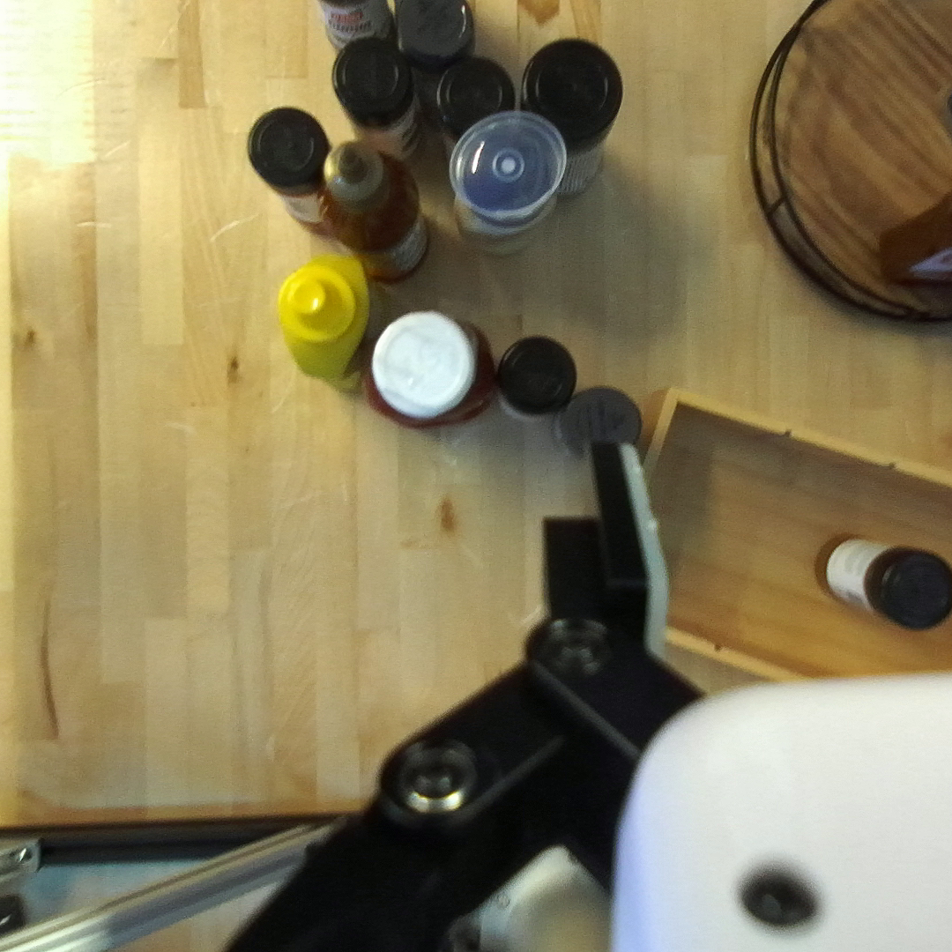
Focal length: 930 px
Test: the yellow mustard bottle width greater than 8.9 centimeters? no
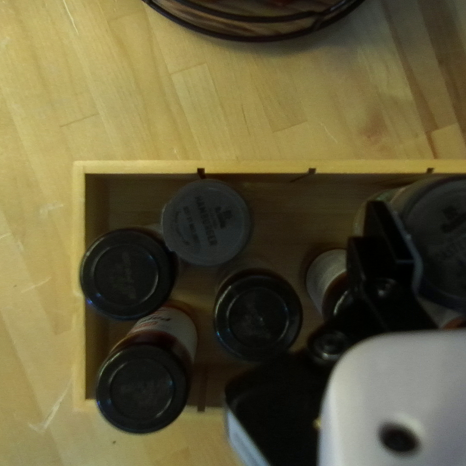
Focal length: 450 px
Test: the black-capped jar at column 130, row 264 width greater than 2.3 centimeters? yes
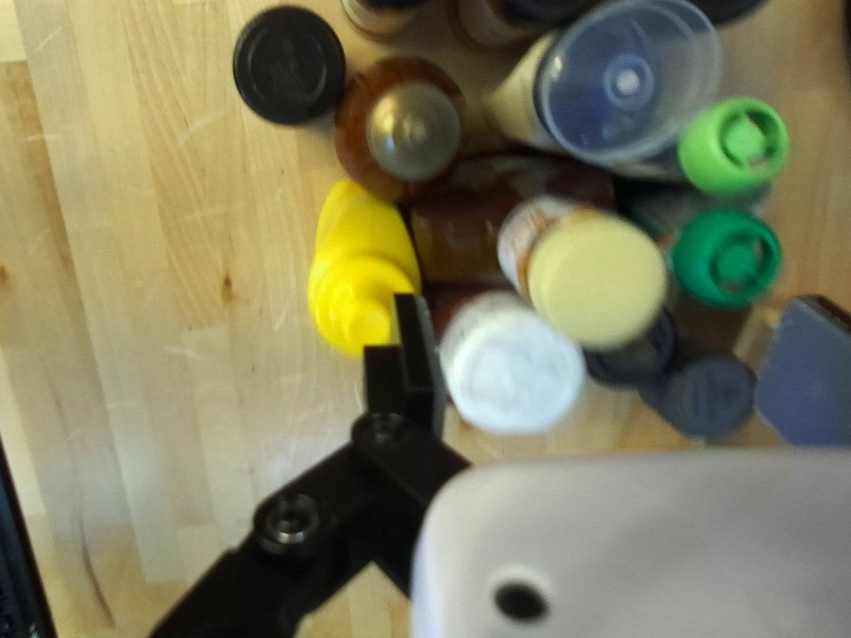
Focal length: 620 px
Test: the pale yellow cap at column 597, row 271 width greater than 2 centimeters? yes
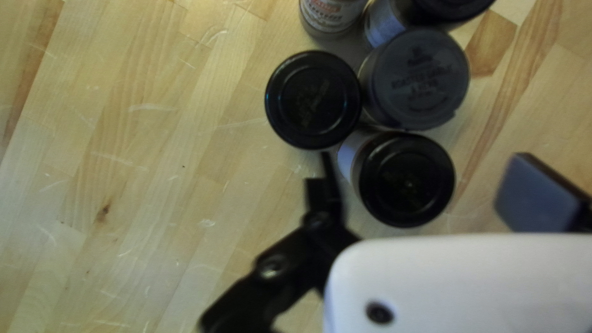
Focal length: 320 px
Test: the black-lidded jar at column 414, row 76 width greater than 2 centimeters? yes
